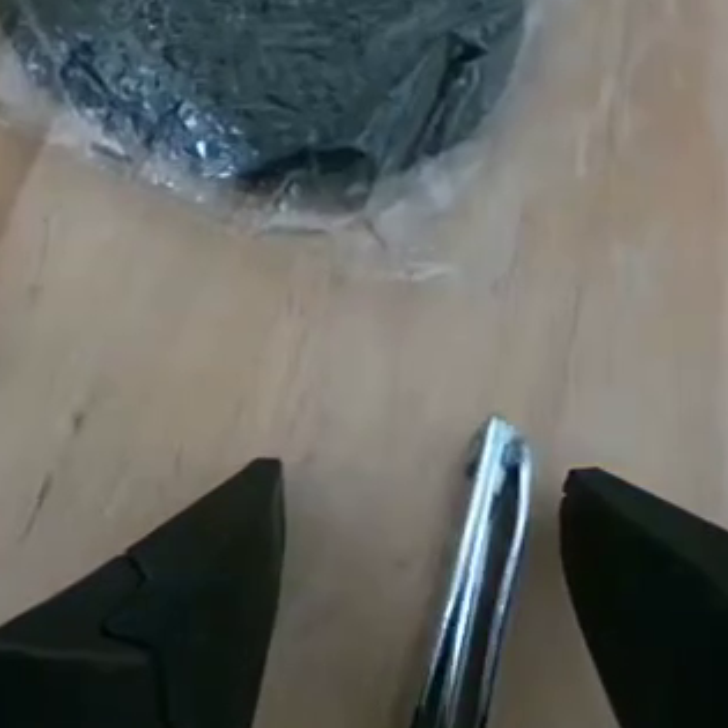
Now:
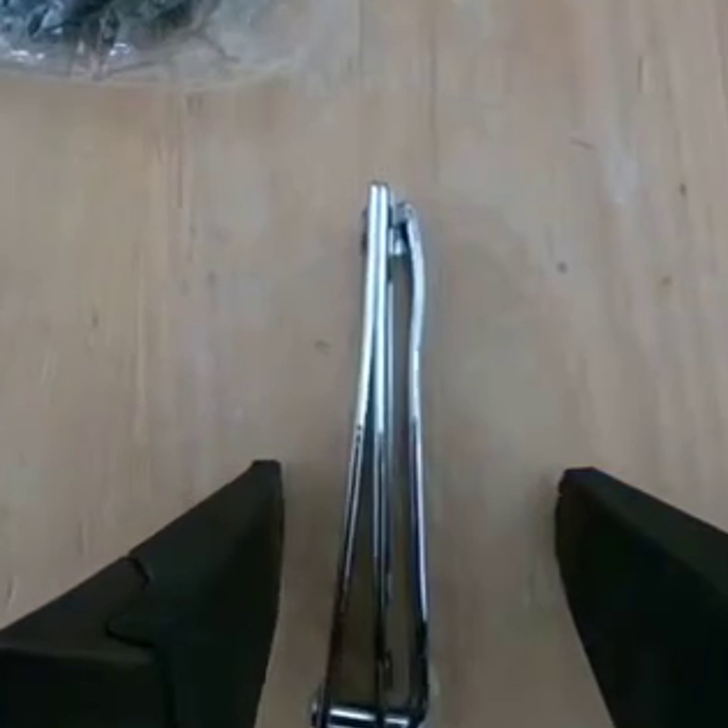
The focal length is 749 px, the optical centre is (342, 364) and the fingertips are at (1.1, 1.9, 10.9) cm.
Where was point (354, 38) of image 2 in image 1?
[505, 262]
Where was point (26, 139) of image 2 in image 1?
[169, 271]
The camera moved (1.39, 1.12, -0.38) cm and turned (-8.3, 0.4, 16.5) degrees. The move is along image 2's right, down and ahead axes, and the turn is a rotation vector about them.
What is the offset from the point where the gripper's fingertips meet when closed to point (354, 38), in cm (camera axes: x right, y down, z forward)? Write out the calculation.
In image 1: (505, 262)
Lens distortion: small
Without the rotation = (505, 262) rotated by (8.3, -0.4, -16.5) degrees = (452, 107)
Disparity in x = 452 - 354 = 98 px
Pixels from centre = 452 - 342 = 110 px
Depth = (focal length * move right - pixels from centre * move ahead) / disparity = (749 * 1.39 - 110 * (-0.38)) / 98 = (1041.11 - (-41.8)) / 98 = 1082.91 / 98 = 11.1 cm
Right of the camera = (x - centre x) * depth / focal length = (354 - 342) * 11.1 / 749 = 0.2 cm
Down from the camera = (y - centre y) * depth / focal length = (38 - 364) * 11.1 / 749 = -4.8 cm
Offset = (right, down, depth) - fingertips = (0.2, -4.8, 11.1) - (1.1, 1.9, 10.9) = (-0.9, -6.7, 0.2) cm
Would the fingertips close on that exact spot? no
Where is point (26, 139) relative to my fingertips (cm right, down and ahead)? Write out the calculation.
In image 1: (169, 271)
Lens distortion: small
Without the rotation = (169, 271) rotated by (8.3, -0.4, -16.5) degrees = (124, 215)
Disparity in x = 124 - 26 = 98 px
Pixels from centre = 124 - 342 = -218 px
Depth = (focal length * move right - pixels from centre * move ahead) / disparity = (749 * 1.39 - (-218) * (-0.38)) / 98 = (1041.11 - 82.84) / 98 = 958.27 / 98 = 9.8 cm
Right of the camera = (x - centre x) * depth / focal length = (26 - 342) * 9.8 / 749 = -4.1 cm
Down from the camera = (y - centre y) * depth / focal length = (139 - 364) * 9.8 / 749 = -2.9 cm
Offset = (right, down, depth) - fingertips = (-4.1, -2.9, 9.8) - (1.1, 1.9, 10.9) = (-5.2, -4.8, -1.1) cm
Would the fingertips close on that exact spot? no
